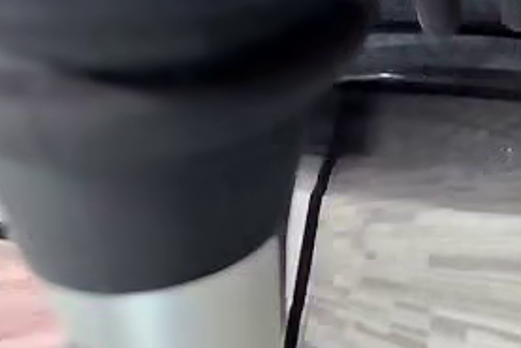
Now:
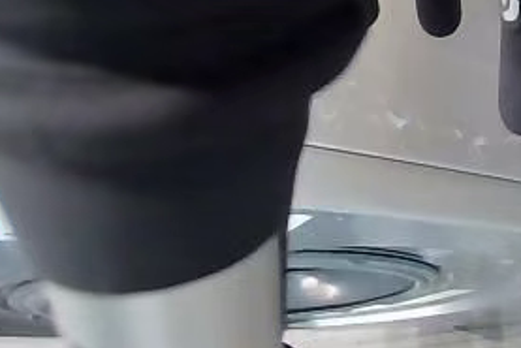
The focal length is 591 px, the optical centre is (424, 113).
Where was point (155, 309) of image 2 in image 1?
on the gripper
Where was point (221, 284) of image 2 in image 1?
on the gripper
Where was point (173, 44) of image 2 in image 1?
on the gripper
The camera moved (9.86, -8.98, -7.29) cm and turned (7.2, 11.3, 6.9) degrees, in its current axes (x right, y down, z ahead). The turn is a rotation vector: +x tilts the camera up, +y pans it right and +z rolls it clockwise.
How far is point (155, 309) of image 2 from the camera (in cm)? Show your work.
In image 1: it moves with the camera, so can't triangulate
Estimated depth ≈ 6.4 cm
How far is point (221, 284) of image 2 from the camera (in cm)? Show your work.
In image 1: it moves with the camera, so can't triangulate
Estimated depth ≈ 6.7 cm
